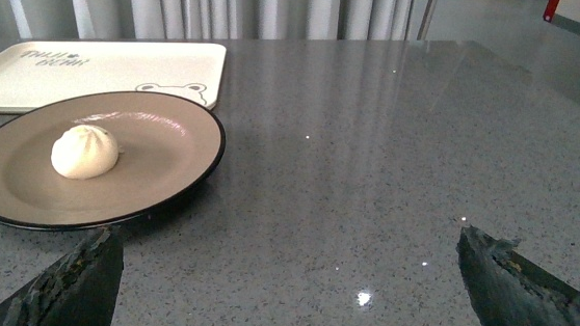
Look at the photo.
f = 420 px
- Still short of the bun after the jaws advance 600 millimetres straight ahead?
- No.
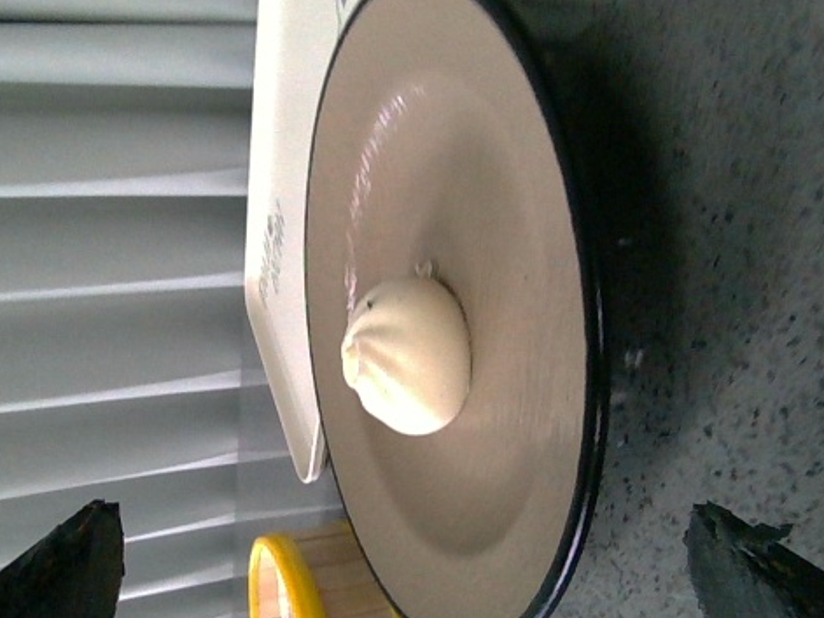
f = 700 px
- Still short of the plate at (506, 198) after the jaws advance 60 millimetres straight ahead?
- Yes.
